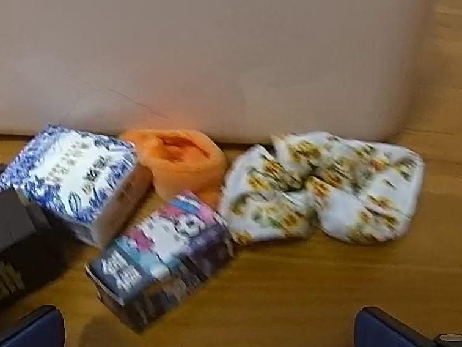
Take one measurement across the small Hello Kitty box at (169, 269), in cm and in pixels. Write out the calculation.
Real size ≈ 3.3 cm
Opposite edges: (135, 225), (188, 294)
Size in the image = √((188 − 135)² + (294 − 225)²) = 87 px
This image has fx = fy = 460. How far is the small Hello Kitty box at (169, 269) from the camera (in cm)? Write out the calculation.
Distance = focal length × real size / size in the image = 460 × 3.3 / 87 = 17.4 cm
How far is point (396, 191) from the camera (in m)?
0.180
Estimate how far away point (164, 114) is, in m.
0.211
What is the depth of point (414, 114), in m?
0.243
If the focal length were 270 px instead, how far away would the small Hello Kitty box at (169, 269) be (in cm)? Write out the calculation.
Distance = focal length × real size / size in the image = 270 × 3.3 / 87 = 10.2 cm
